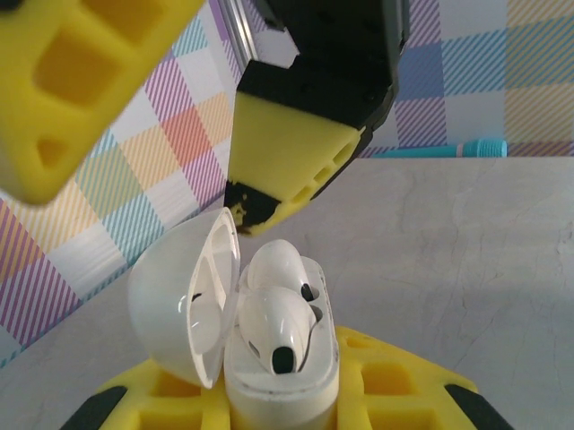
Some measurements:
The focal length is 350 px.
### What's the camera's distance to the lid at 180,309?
The depth is 53 millimetres.

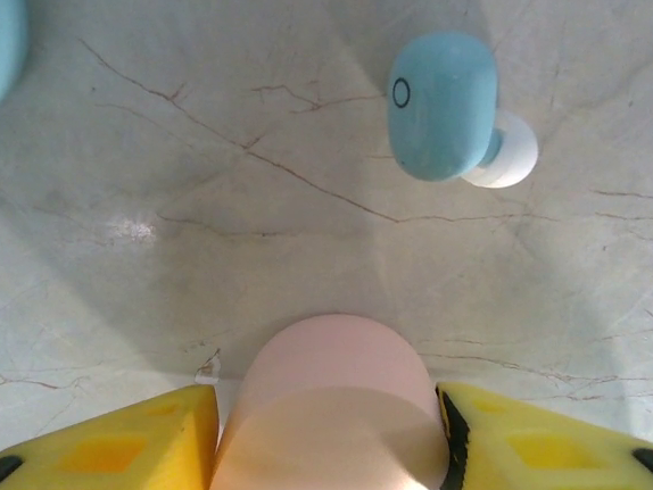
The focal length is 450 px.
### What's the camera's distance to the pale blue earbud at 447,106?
The depth is 62 millimetres.

